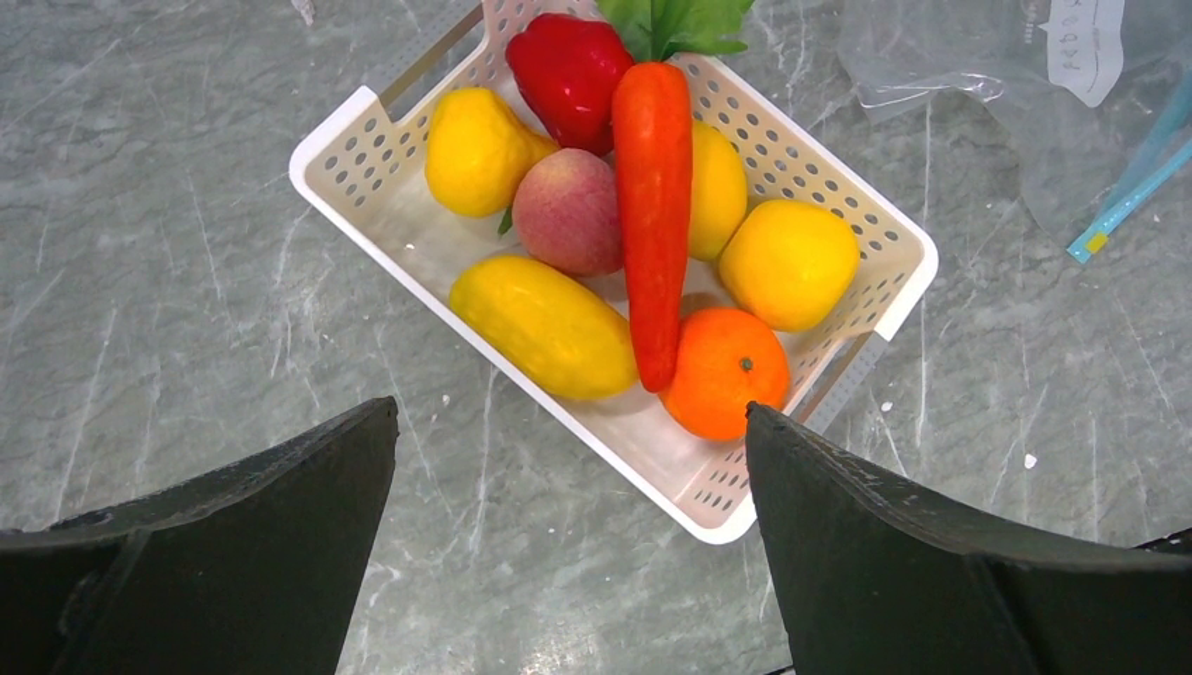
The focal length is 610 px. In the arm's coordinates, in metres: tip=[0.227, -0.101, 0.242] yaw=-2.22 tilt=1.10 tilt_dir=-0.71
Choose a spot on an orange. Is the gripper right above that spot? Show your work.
Orange: at (730, 371)
Spot straight below the gripper: (538, 448)
Gap right in the picture ≈ 0.098 m
Gap up in the picture ≈ 0.038 m
Picture right, in the arm's axes = (cos(yaw), sin(yaw)) = (cos(-2.22), sin(-2.22)) = (-0.605, -0.797)
Picture up, in the arm's axes = (-sin(yaw), cos(yaw)) = (0.797, -0.605)
Move = gap right * picture right + gap up * picture up = 0.098 * (-0.605, -0.797) + 0.038 * (0.797, -0.605) = (-0.029, -0.101) m
Goal = tip + move = (0.227, -0.101) + (-0.029, -0.101) = (0.198, -0.202) m
Distance to move = sqrt((-0.029)^2 + (-0.101)^2) = 0.105 m
Lined up (within 0.02 m)? 0.105 >= 0.02, so no
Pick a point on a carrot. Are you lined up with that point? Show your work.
Carrot: at (651, 104)
Spot straight below the gripper: (538, 448)
Gap right in the picture ≈ 0.049 m
Gap up in the picture ≈ 0.172 m
Picture right, in the arm's axes = (cos(yaw), sin(yaw)) = (cos(-2.22), sin(-2.22)) = (-0.605, -0.797)
Picture up, in the arm's axes = (-sin(yaw), cos(yaw)) = (0.797, -0.605)
Move = gap right * picture right + gap up * picture up = 0.049 * (-0.605, -0.797) + 0.172 * (0.797, -0.605) = (0.107, -0.143) m
Goal = tip + move = (0.227, -0.101) + (0.107, -0.143) = (0.334, -0.244) m
Distance to move = sqrt(0.107^2 + (-0.143)^2) = 0.179 m
Lined up (within 0.02 m)? 0.179 >= 0.02, so no
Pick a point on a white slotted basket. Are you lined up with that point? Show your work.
White slotted basket: at (357, 158)
Spot straight below the gripper: (538, 448)
Gap right in the picture ≈ -0.107 m
Gap up in the picture ≈ 0.155 m
Picture right, in the arm's axes = (cos(yaw), sin(yaw)) = (cos(-2.22), sin(-2.22)) = (-0.605, -0.797)
Picture up, in the arm's axes = (-sin(yaw), cos(yaw)) = (0.797, -0.605)
Move = gap right * picture right + gap up * picture up = -0.107 * (-0.605, -0.797) + 0.155 * (0.797, -0.605) = (0.188, -0.008) m
Goal = tip + move = (0.227, -0.101) + (0.188, -0.008) = (0.415, -0.109) m
Distance to move = sqrt(0.188^2 + (-0.008)^2) = 0.188 m
Lined up (within 0.02 m)? 0.188 >= 0.02, so no
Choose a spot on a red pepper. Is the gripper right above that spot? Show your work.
Red pepper: at (568, 59)
Spot straight below the gripper: (538, 448)
Gap right in the picture ≈ 0.007 m
Gap up in the picture ≈ 0.214 m
Picture right, in the arm's axes = (cos(yaw), sin(yaw)) = (cos(-2.22), sin(-2.22)) = (-0.605, -0.797)
Picture up, in the arm's axes = (-sin(yaw), cos(yaw)) = (0.797, -0.605)
Move = gap right * picture right + gap up * picture up = 0.007 * (-0.605, -0.797) + 0.214 * (0.797, -0.605) = (0.166, -0.135) m
Goal = tip + move = (0.227, -0.101) + (0.166, -0.135) = (0.393, -0.236) m
Distance to move = sqrt(0.166^2 + (-0.135)^2) = 0.214 m
Lined up (within 0.02 m)? 0.214 >= 0.02, so no
